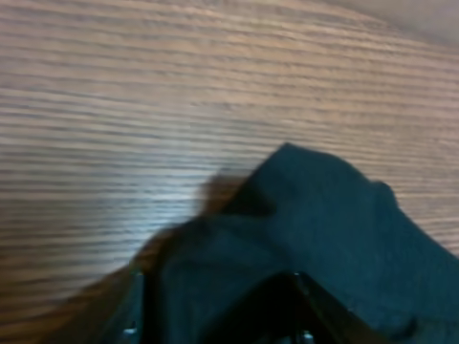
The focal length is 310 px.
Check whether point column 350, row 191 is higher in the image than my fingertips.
yes
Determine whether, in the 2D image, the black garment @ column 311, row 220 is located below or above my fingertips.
above
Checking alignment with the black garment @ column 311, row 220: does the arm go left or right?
right
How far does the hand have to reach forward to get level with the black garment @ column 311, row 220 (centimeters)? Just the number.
3.1
